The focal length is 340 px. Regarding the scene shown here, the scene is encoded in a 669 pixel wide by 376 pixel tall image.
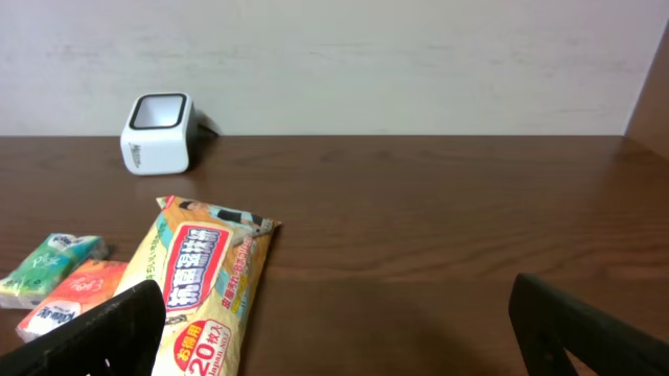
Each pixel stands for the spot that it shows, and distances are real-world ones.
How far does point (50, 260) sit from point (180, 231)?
0.379 ft

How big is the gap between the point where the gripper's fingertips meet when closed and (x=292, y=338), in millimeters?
188

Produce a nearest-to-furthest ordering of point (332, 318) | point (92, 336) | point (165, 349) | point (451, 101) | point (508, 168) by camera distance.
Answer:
point (92, 336), point (165, 349), point (332, 318), point (508, 168), point (451, 101)

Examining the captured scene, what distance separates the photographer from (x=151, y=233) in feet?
0.967

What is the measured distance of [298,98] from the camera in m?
0.577

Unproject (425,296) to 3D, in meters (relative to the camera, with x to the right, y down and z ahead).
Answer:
(0.083, 0.096, 0.296)

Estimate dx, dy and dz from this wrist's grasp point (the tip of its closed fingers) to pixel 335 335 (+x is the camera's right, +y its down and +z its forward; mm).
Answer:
(3, 82, 169)

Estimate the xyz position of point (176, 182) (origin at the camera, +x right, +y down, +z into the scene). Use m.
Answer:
(-0.215, -0.006, 0.467)

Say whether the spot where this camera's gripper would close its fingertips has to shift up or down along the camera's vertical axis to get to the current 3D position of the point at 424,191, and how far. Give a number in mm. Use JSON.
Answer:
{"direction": "up", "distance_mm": 28}

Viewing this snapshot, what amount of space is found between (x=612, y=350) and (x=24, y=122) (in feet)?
2.663

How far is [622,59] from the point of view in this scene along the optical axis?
54.9cm

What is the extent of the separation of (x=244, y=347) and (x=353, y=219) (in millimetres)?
184

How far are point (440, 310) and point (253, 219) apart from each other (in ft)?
0.625

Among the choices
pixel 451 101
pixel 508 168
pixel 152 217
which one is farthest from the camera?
pixel 451 101

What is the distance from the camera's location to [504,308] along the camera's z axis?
0.283m

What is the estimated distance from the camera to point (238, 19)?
51.4cm

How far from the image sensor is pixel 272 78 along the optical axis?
56.0 centimetres

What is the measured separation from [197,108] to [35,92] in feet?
0.888

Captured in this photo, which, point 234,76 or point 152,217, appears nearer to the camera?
point 152,217

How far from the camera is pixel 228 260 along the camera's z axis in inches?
10.82

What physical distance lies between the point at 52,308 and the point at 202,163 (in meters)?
0.295

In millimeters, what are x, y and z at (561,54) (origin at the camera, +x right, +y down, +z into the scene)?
(374, -214, 545)

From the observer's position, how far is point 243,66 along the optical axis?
1.801 ft

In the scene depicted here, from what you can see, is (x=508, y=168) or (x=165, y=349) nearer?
(x=165, y=349)

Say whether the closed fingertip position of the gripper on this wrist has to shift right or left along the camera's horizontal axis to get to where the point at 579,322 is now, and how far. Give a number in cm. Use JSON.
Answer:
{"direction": "right", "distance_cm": 5.1}

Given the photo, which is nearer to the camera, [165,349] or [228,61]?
[165,349]

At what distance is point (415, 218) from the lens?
39.2 centimetres
